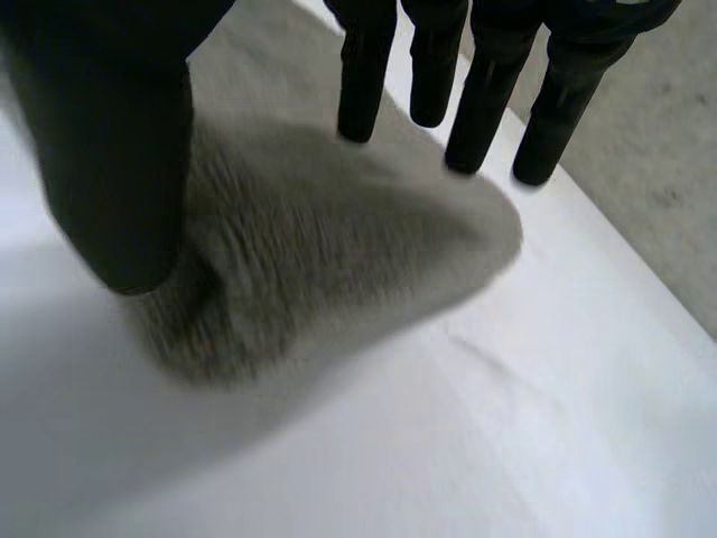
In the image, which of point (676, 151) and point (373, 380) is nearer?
point (373, 380)

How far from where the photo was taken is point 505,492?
0.172 m

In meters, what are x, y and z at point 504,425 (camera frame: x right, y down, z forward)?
(0.067, 0.072, 0.197)

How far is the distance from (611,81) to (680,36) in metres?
0.083

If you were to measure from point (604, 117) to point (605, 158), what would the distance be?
0.056 meters

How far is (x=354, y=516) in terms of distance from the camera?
131mm

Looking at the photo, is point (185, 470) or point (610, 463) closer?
point (185, 470)

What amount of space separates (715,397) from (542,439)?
0.324m

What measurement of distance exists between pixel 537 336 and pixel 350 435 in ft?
0.533

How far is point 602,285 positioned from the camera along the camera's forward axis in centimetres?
40.1

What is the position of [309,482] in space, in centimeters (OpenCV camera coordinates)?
(-1.3, 6.4, 12.9)

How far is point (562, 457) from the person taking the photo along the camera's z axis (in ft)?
0.681

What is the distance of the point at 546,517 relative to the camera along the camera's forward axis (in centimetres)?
17.8

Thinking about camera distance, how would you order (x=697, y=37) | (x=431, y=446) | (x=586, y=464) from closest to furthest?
1. (x=431, y=446)
2. (x=586, y=464)
3. (x=697, y=37)

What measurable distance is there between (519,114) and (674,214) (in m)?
0.255

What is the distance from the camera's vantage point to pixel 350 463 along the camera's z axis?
0.461ft

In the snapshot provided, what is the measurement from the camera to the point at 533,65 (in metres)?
0.649

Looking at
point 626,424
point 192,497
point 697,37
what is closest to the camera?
point 192,497

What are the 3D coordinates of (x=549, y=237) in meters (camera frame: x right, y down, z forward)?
(0.173, -0.025, 0.390)

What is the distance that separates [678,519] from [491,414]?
0.138 metres

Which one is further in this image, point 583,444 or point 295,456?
point 583,444

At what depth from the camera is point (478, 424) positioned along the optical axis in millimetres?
187

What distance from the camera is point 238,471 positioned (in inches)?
4.75
